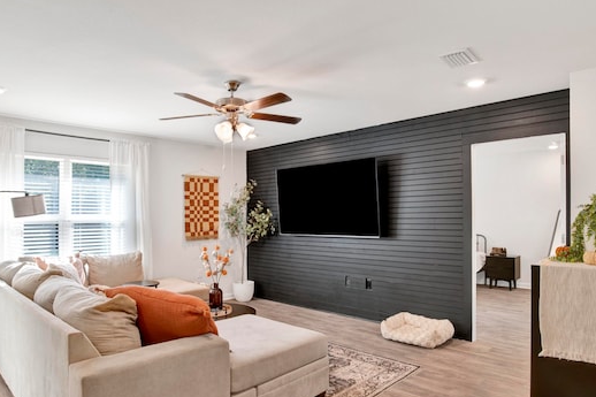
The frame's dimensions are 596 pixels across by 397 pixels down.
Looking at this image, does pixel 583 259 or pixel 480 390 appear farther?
pixel 480 390

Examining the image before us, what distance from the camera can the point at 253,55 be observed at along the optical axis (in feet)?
9.24

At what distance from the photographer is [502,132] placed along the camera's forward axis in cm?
414

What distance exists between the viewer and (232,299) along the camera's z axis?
6454 millimetres

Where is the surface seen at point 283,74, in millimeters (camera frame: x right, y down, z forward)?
(-122, -988, 3186)

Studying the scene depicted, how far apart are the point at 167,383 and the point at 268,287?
461 cm

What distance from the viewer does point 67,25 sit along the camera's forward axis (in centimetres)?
230

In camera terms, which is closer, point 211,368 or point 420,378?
point 211,368

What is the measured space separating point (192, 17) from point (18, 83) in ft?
6.54

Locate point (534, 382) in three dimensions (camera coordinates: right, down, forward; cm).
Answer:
(128, 100, 218)

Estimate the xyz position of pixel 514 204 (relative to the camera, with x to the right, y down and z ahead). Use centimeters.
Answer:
(405, 12, 766)

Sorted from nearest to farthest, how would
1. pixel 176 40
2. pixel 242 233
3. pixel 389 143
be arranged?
pixel 176 40 < pixel 389 143 < pixel 242 233

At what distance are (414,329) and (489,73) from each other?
2667 mm

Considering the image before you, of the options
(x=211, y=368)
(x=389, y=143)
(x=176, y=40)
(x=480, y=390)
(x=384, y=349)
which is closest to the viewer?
(x=211, y=368)

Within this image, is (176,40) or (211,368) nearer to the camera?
(211,368)

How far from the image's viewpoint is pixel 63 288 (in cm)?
229

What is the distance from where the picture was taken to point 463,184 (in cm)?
440

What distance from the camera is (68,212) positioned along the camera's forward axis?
15.3 ft

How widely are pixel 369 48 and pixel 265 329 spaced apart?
2.15 meters

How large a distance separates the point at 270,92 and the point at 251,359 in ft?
7.67

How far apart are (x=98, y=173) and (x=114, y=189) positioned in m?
0.30

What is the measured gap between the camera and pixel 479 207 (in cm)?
807

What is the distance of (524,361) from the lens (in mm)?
3706
